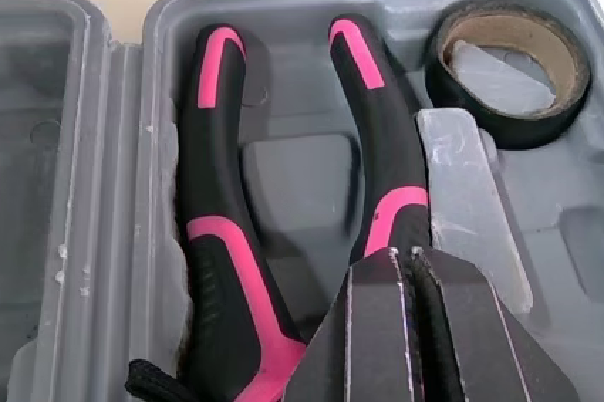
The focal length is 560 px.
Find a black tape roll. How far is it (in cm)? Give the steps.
Position in the image: (488, 22)
Edge pixels: (439, 26), (576, 115)
Size in pixels = sqrt((576 - 439)^2 + (115 - 26)^2) = 163 px
Real size: about 4.1 cm
Depth = focal length * real size / size in pixels = 560 * 4.1 / 163 = 14.1 cm
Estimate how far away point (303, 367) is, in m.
0.068
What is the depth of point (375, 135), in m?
0.125
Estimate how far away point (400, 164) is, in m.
0.120
